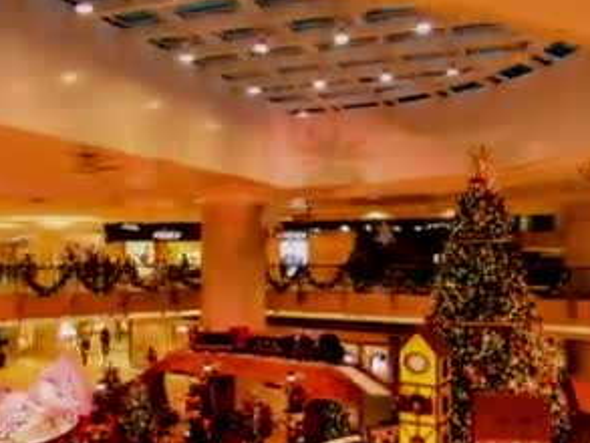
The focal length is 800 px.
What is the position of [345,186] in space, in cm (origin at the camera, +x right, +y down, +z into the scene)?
(106, -73, 1685)

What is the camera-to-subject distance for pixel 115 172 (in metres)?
13.7

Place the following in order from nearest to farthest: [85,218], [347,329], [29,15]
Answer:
[29,15], [347,329], [85,218]

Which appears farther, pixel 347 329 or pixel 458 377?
pixel 347 329

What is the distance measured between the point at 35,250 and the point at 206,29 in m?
31.5

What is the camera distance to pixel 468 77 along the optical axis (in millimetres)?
13882

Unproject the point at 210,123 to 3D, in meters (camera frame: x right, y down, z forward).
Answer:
(-1.48, -1.70, 13.97)

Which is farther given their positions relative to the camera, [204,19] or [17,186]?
[17,186]

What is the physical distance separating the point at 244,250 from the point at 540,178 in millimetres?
6966

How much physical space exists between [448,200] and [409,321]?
147 inches

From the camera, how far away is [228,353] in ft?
57.2

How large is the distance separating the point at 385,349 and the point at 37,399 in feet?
36.9

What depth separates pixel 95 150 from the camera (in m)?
10.9

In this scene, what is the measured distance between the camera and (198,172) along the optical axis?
14.0 metres

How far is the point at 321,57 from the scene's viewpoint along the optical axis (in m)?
12.2

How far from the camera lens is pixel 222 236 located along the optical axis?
746 inches

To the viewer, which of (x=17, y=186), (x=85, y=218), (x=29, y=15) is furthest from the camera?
(x=85, y=218)

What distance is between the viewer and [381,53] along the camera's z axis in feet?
39.0

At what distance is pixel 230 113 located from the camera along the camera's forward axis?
14.7 metres

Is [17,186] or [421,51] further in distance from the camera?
[17,186]

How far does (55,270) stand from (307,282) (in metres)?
6.96

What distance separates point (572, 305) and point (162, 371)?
9797 millimetres

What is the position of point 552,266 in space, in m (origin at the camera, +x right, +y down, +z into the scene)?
(6.40, 1.13, 19.79)
